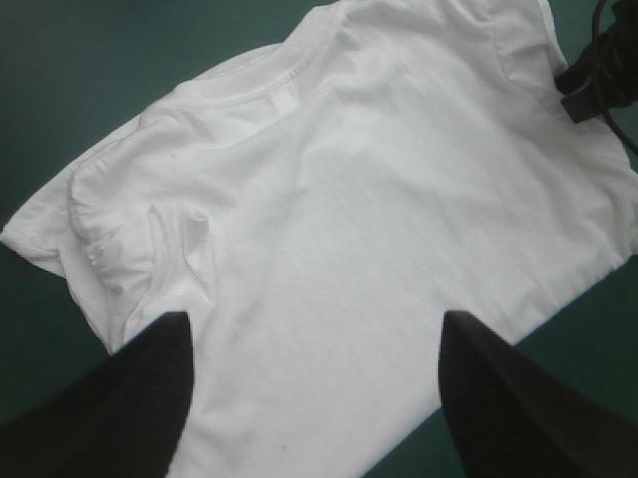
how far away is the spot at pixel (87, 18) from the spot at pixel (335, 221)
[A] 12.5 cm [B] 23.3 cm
B
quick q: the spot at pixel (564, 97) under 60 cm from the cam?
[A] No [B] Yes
B
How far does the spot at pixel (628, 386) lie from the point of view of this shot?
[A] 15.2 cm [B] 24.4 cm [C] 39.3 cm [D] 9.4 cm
C
